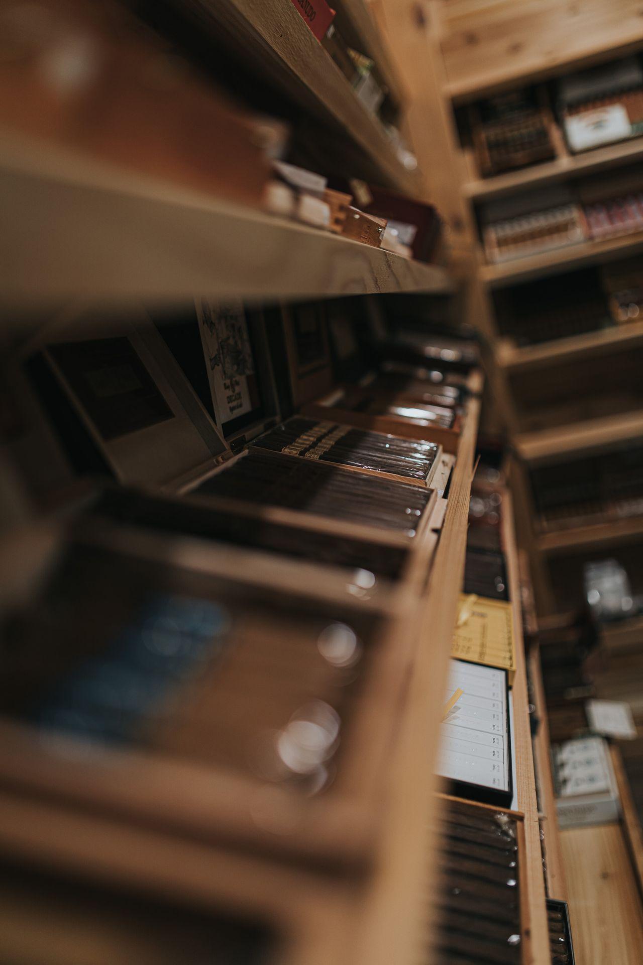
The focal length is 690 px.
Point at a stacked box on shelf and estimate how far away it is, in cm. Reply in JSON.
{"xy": [532, 225], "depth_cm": 157.0}
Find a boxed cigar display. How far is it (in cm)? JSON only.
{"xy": [258, 533], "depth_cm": 45.7}
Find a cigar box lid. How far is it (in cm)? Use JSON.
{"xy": [120, 397], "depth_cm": 57.3}
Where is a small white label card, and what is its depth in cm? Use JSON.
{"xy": [475, 728], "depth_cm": 72.5}
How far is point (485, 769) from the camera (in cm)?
67.1
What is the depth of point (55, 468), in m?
0.481
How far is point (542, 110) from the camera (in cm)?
154.2
